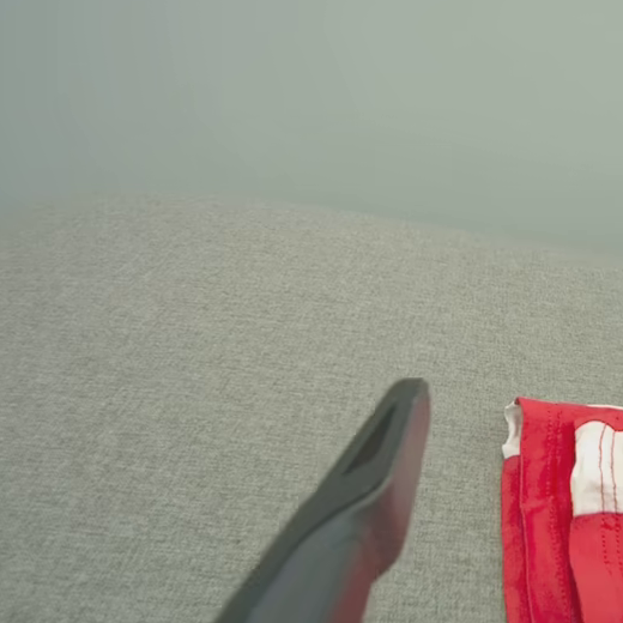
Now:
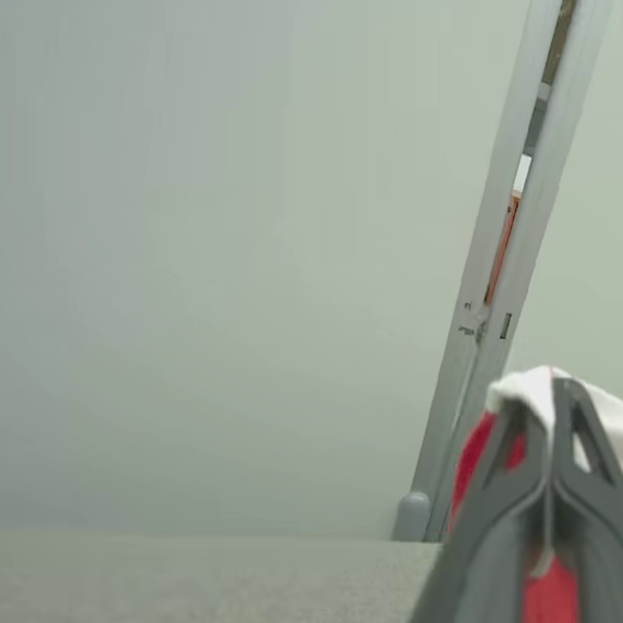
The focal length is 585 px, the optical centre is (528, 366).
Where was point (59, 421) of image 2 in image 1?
[324, 159]
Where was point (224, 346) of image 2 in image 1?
[460, 85]
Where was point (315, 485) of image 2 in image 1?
[536, 238]
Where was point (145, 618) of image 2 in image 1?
[425, 251]
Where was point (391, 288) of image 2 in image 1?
out of view
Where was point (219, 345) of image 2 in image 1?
[456, 83]
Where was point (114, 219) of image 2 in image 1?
out of view
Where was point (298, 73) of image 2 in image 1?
out of view
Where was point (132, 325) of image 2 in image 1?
[381, 61]
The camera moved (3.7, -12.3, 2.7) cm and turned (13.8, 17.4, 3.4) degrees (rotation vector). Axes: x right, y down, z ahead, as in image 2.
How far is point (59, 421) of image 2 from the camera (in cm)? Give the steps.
In image 1: (324, 159)
Lens distortion: too large to triangulate
Depth: about 59.8 cm
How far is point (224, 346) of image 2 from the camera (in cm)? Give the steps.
In image 1: (460, 85)
Lens distortion: small
Without the rotation = (460, 85) rotated by (-13.8, -17.4, -3.4) degrees = (268, 237)
Disparity in y = 237 - 346 = -109 px
Pixels from centre = 237 - 366 = -129 px
Depth = (focal length * move down - pixels from centre * move ahead) / disparity = (585 * (-12.3) - (-129) * 2.7) / (-109) = (-7195.5 - (-348.3)) / (-109) = -6847.2 / (-109) = 62.8 cm
